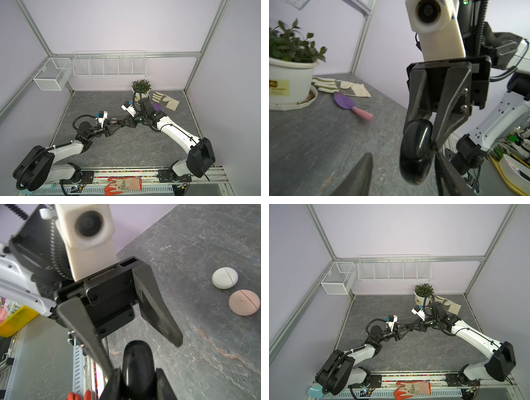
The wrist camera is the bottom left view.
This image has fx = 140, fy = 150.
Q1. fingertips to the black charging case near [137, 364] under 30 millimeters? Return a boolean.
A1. True

